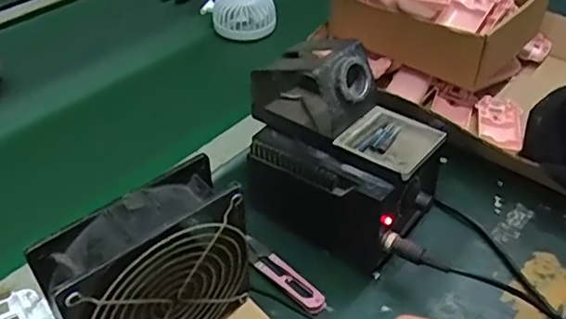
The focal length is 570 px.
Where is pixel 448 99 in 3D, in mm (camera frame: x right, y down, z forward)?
(205, -74, 708)

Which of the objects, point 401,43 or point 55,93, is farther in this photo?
point 55,93

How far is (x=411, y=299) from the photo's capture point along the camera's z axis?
1.650ft

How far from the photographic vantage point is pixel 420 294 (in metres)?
0.502

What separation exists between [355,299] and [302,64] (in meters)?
0.206

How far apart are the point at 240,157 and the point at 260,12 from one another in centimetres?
34.6

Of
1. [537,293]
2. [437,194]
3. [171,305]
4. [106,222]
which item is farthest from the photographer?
[437,194]

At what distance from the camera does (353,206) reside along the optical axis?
0.471 metres

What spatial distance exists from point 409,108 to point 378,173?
189 millimetres

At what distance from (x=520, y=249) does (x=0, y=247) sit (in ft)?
2.133

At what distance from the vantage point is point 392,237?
1.593ft

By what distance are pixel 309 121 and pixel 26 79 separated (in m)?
0.438

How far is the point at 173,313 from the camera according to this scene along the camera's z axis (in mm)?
359

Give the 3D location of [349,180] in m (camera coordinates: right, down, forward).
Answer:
(0.054, 0.017, 0.469)

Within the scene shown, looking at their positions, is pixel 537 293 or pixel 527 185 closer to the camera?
pixel 537 293

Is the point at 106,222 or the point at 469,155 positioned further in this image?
the point at 469,155

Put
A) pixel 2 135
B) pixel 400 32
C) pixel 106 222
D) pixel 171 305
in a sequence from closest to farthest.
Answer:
1. pixel 106 222
2. pixel 171 305
3. pixel 400 32
4. pixel 2 135

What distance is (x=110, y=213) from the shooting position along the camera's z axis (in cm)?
32.2

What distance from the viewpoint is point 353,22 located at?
71.7cm

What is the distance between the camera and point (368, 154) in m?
0.478

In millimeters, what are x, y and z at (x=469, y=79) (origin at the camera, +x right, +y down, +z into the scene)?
(210, -91, 648)

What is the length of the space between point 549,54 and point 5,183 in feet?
2.536

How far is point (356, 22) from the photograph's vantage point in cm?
71.3
